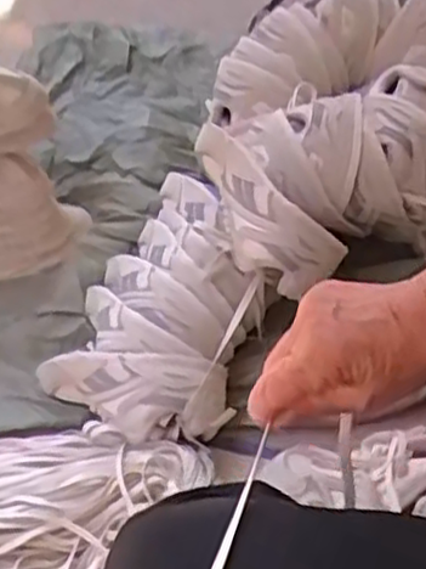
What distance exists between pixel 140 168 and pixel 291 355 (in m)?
0.839

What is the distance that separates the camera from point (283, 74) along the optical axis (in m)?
1.136

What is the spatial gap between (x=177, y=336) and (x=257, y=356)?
0.126 m

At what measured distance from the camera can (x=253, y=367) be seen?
0.975 metres

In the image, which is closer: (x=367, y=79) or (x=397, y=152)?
(x=397, y=152)

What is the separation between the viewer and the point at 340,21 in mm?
1167

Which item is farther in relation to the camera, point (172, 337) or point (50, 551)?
point (172, 337)

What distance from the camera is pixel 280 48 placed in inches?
44.67

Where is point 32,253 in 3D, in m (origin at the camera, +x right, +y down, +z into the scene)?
(-0.245, -0.042, 1.126)

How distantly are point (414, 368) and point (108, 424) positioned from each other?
517 mm

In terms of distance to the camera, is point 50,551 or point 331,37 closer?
point 50,551

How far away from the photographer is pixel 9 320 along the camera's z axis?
1.077m

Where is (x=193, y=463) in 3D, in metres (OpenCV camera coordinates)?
(-0.020, 0.183, 0.843)

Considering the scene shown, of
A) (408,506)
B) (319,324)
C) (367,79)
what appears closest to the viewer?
(319,324)

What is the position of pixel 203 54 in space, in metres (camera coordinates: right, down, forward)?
(-0.016, -0.375, 1.373)

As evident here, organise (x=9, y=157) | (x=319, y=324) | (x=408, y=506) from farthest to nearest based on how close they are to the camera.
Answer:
1. (x=9, y=157)
2. (x=408, y=506)
3. (x=319, y=324)

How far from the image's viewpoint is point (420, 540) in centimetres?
41.0

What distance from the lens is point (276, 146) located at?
896 mm

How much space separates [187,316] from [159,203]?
10.06 inches

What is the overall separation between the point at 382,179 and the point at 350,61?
1.091ft

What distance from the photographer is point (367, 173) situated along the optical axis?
36.16 inches

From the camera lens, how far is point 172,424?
0.869m

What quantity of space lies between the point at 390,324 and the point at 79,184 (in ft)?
2.862
